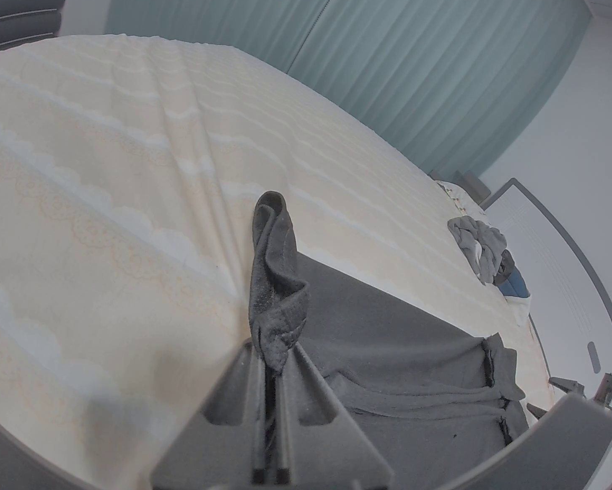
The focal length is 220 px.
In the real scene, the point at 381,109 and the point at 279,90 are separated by 1131 mm, point to point.
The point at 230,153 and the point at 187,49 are 570 mm apart.
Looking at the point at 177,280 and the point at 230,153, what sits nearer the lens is the point at 177,280.
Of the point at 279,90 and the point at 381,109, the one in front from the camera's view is the point at 279,90.
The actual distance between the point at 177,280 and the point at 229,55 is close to 897 mm.
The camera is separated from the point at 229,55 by 601 mm.
